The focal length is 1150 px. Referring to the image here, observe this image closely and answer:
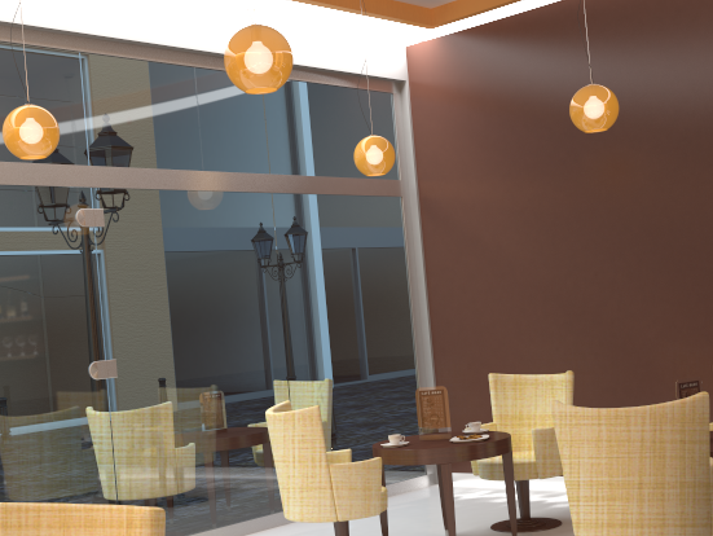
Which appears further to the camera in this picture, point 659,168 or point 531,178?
point 531,178

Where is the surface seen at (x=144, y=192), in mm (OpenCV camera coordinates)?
(-1456, -518, 7881)

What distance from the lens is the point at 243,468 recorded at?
8.30 metres

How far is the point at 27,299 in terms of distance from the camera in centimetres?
713

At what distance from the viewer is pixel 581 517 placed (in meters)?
5.32

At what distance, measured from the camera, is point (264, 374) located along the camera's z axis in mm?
8538

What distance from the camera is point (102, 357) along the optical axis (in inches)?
295

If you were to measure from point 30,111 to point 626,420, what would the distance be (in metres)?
3.43

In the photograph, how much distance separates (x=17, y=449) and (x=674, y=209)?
4803mm

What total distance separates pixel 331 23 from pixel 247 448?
349 cm

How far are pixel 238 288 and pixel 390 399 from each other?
187cm

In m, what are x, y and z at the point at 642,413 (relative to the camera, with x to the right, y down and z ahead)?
(1.27, 0.65, 5.08)

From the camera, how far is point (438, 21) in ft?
31.4

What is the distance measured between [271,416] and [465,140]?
3.80 meters

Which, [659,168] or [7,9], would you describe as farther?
[659,168]

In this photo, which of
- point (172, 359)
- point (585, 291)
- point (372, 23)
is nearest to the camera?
point (172, 359)

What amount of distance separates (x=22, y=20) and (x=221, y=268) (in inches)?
87.3

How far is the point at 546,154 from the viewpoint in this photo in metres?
9.07

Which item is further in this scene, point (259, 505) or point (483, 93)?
point (483, 93)

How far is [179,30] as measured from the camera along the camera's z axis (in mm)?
8134

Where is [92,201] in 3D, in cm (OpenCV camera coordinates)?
(-174, -44, 756)

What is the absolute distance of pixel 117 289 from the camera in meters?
7.63

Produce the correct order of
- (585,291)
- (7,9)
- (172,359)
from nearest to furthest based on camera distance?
(7,9), (172,359), (585,291)
